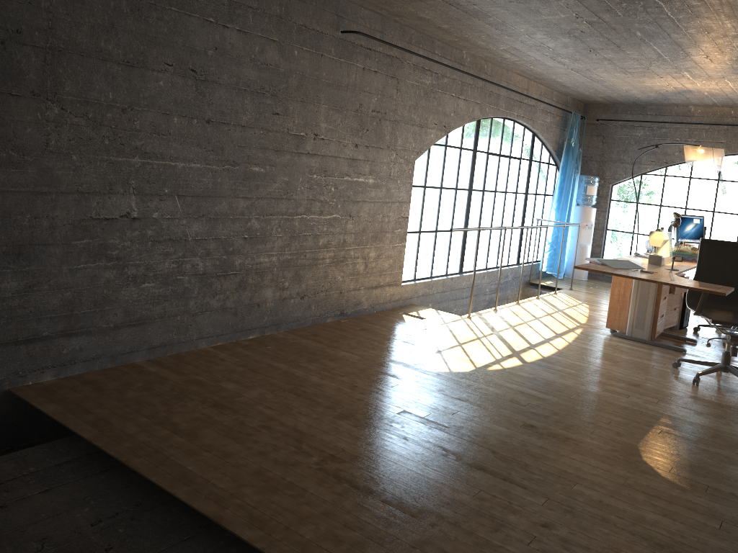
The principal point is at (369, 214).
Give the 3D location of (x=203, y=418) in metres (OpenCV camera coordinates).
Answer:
(-0.80, 0.98, 3.06)

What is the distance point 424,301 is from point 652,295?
2.08 meters

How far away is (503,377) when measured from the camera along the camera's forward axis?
13.7 ft

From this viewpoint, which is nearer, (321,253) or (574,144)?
(321,253)

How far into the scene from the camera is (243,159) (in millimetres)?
4216

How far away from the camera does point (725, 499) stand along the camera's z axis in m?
2.80

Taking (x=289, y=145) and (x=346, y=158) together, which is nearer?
(x=289, y=145)

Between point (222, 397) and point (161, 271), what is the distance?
0.90 meters

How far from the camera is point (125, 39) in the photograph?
344 cm

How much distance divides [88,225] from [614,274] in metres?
3.35

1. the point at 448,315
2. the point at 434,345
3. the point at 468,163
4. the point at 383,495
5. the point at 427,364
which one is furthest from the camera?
the point at 468,163

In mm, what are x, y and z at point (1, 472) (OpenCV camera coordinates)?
(-1472, 1033, 2546)

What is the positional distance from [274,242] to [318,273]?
0.59 meters

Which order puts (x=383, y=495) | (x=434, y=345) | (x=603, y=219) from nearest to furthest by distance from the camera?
(x=383, y=495) < (x=434, y=345) < (x=603, y=219)

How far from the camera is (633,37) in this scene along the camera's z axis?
5012 mm

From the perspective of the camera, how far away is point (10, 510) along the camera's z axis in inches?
90.7

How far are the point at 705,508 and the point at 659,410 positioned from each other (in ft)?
4.03

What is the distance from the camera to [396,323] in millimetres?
5335

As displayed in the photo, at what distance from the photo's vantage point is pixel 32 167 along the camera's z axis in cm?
313

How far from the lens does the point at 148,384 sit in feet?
11.2

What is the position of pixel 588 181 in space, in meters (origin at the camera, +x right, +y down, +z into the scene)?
(3.07, -0.47, 8.91)

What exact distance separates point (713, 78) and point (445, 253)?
14879mm

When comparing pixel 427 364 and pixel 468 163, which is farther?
pixel 468 163
